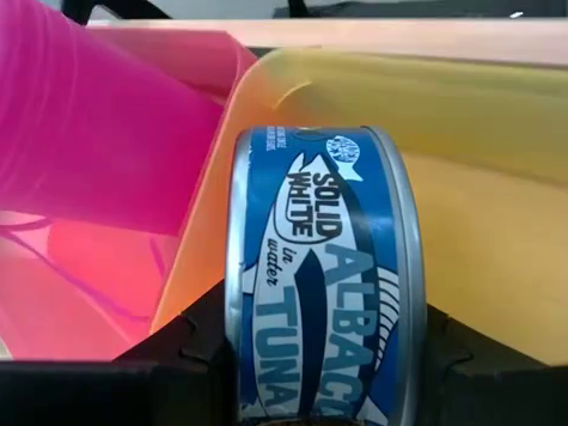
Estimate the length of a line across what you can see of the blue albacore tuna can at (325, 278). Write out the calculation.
Real size ≈ 3.4 cm
Endpoints: (226, 278), (422, 278)
Apparent size = 422 − 226 = 196 px
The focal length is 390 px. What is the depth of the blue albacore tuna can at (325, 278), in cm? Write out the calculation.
Distance from the camera = focal length × real size ÷ apparent size = 390 × 3.4 ÷ 196 = 6.8 cm
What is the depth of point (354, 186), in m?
0.073
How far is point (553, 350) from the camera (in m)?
0.129
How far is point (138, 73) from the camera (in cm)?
16.3
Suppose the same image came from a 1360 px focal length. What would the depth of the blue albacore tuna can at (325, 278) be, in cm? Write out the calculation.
Distance from the camera = focal length × real size ÷ apparent size = 1360 × 3.4 ÷ 196 = 23.6 cm
